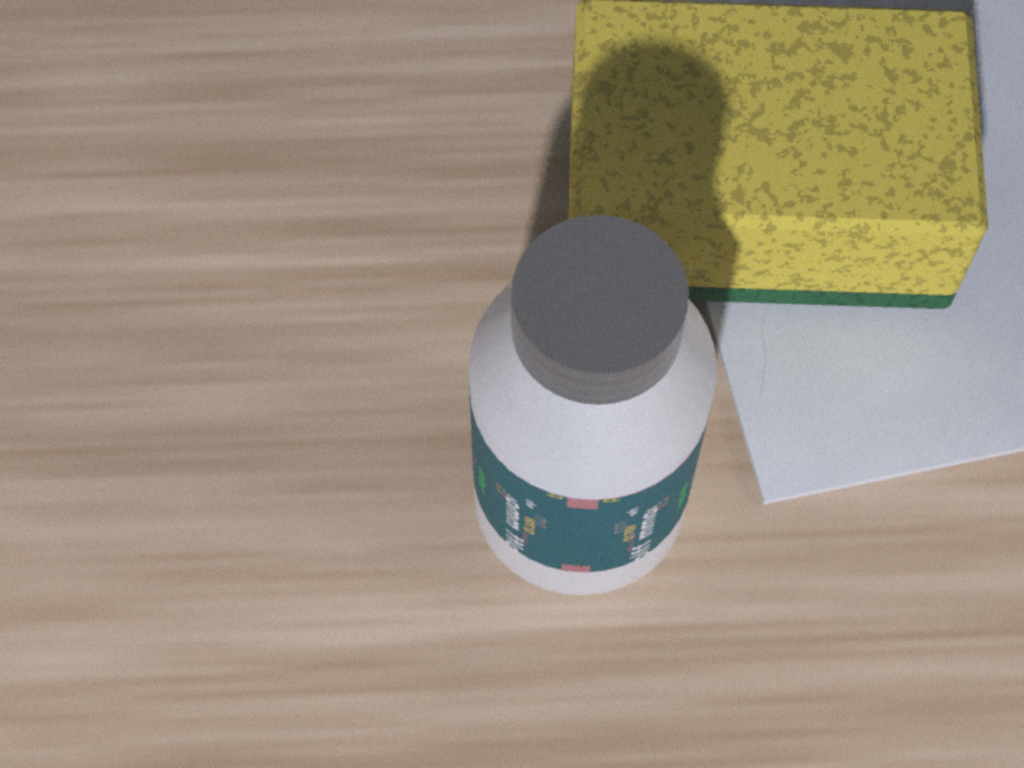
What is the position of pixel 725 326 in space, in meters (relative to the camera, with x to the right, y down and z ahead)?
(0.047, -0.013, 0.420)

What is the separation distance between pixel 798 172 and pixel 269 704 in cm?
15.5

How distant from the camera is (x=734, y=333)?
0.419 m

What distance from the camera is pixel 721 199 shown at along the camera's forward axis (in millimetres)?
391

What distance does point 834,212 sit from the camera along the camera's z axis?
39.0 cm

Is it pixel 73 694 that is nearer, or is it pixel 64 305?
pixel 73 694

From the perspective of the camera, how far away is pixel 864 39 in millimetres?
407

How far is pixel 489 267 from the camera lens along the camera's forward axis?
0.428 meters

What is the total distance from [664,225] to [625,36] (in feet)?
0.151

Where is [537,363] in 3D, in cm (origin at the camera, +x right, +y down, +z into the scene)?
(0.4, -0.3, 32.0)

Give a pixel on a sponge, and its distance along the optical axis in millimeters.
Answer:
[785, 145], 396 millimeters

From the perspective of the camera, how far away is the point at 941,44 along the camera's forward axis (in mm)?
407

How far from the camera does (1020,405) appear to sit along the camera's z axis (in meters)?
0.412

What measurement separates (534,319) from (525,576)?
9.4 cm

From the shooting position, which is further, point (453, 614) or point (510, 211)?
point (510, 211)

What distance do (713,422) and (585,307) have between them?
10.2 cm

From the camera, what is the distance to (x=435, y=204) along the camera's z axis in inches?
17.13
